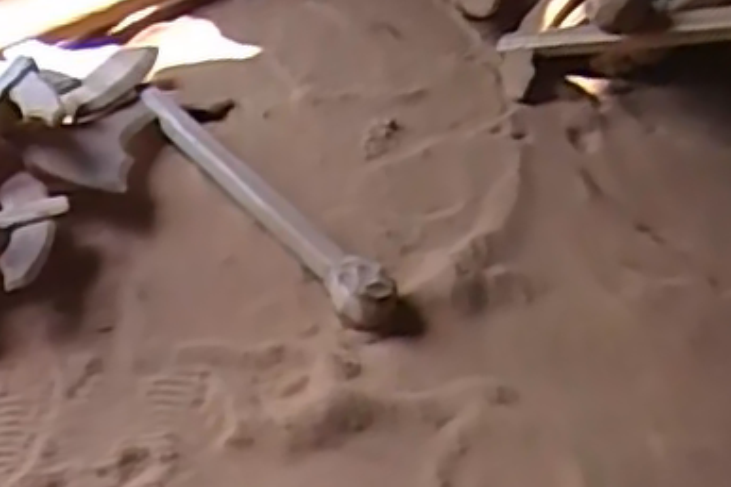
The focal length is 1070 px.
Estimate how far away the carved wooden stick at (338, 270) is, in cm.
103.4
